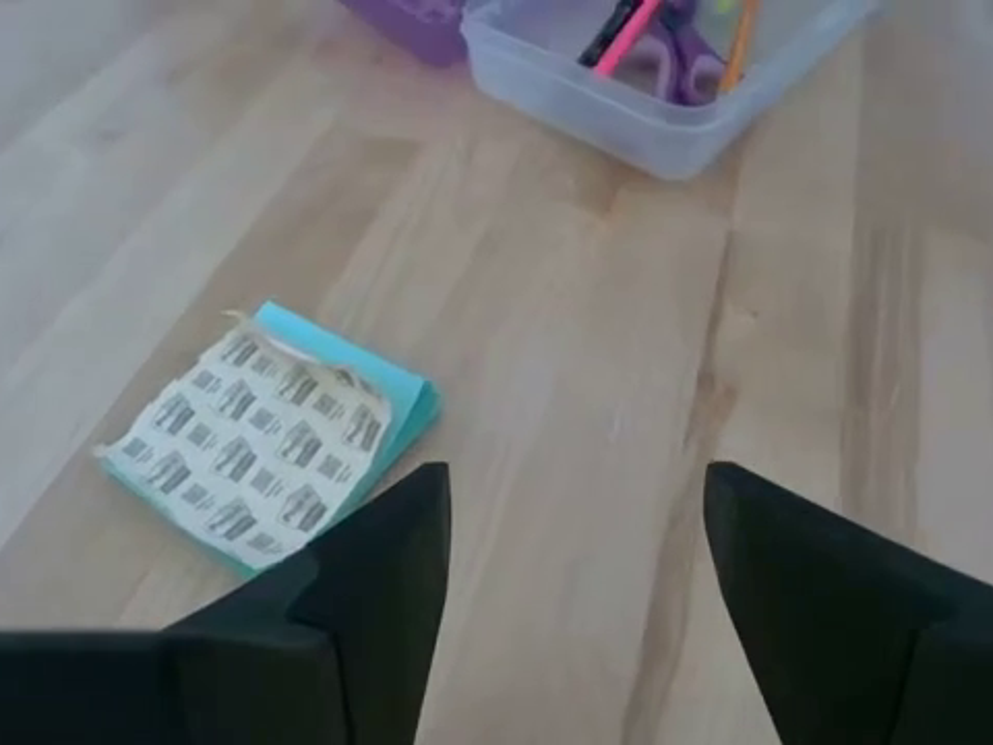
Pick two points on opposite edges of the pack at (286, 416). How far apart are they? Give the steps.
True size ≈ 7.4 cm
Edges: (179, 526), (356, 346)
Size in the image = √((356 − 179)² + (526 − 346)²) = 252 px
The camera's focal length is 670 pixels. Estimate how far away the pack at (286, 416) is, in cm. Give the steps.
Distance = focal length × true size / size in the image = 670 × 7.4 / 252 = 19.7 cm
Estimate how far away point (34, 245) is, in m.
0.28
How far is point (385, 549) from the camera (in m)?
0.07
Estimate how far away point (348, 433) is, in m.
0.20
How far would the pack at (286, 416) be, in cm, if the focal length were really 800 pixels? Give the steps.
Distance = focal length × true size / size in the image = 800 × 7.4 / 252 = 23.5 cm
